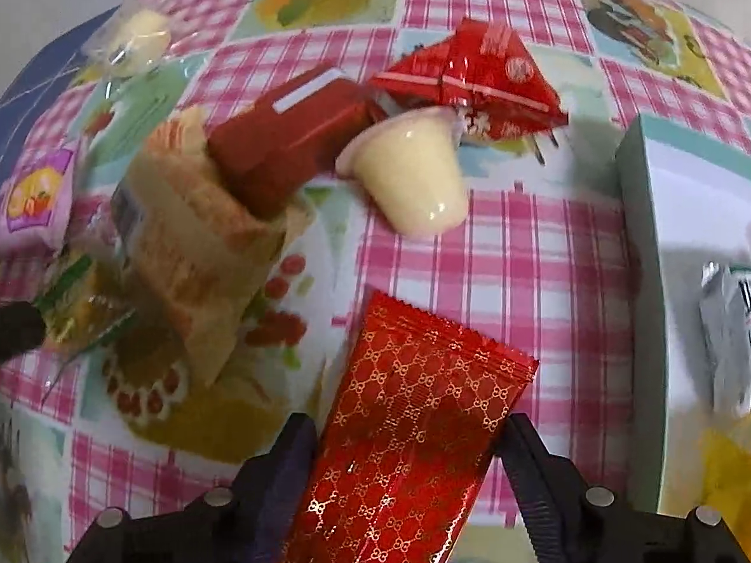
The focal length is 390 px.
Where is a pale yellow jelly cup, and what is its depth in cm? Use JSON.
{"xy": [405, 158], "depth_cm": 12.1}
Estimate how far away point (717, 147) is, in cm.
13.0
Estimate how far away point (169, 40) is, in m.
0.195
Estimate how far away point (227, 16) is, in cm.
20.8
